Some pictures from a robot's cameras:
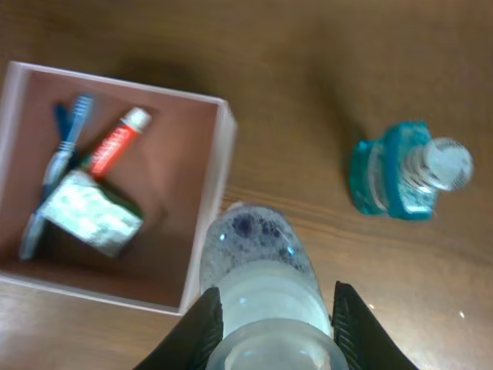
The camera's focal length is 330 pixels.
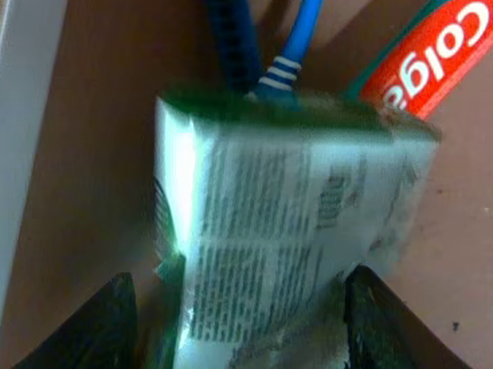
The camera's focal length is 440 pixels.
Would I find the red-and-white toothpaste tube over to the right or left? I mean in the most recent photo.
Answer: Right
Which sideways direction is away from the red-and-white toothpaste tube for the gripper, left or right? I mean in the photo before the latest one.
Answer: Right
